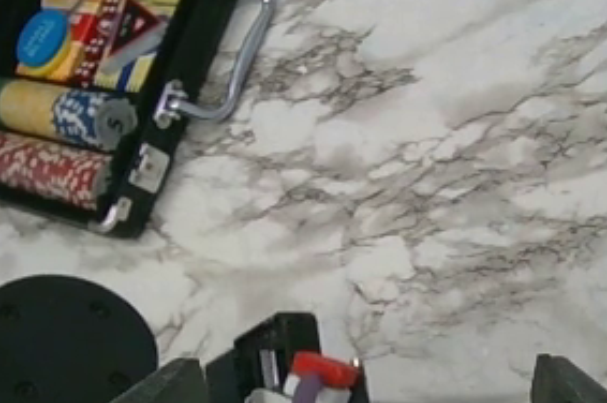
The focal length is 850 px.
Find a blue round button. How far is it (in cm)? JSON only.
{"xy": [41, 39], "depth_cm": 64.9}
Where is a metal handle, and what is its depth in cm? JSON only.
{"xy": [174, 103], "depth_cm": 56.9}
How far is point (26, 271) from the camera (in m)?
0.64
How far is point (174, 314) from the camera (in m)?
0.55
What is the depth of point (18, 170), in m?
0.60
